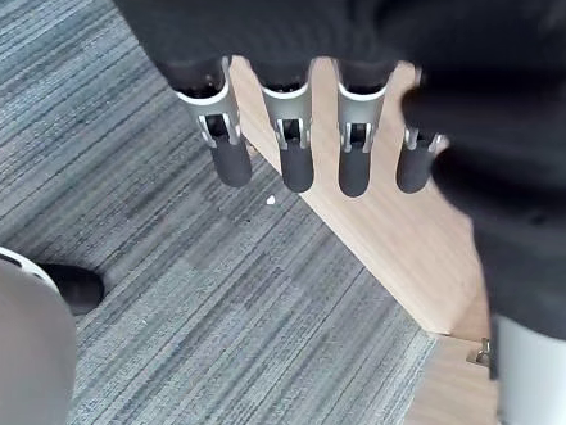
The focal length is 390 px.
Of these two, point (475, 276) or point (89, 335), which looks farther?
point (475, 276)

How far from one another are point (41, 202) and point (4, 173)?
0.051m

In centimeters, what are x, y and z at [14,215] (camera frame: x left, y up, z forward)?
(33.2, -0.7, 55.0)

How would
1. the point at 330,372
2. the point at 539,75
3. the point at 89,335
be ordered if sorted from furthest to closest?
1. the point at 330,372
2. the point at 89,335
3. the point at 539,75

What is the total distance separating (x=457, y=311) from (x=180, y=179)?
21.66 inches

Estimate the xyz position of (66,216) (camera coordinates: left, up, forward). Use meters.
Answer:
(0.282, -0.009, 0.568)

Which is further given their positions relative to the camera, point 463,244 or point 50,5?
point 463,244

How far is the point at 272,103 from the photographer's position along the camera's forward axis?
13.2 centimetres

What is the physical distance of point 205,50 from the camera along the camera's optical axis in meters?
0.081

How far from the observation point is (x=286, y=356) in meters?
0.632

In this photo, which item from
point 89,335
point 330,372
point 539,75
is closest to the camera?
point 539,75

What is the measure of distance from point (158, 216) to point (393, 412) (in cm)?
53.8

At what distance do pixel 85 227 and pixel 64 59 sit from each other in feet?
0.745

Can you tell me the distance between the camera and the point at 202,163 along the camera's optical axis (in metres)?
0.639

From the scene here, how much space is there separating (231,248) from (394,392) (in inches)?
16.23

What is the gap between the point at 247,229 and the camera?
2.116 feet

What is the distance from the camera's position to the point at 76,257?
22.17 inches

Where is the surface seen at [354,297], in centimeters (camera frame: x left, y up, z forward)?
(-13.2, -15.6, 69.1)

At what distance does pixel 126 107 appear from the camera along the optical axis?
2.021ft

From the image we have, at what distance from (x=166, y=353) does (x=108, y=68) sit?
41.1 cm

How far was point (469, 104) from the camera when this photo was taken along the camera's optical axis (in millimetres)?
46

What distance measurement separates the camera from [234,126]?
138 millimetres
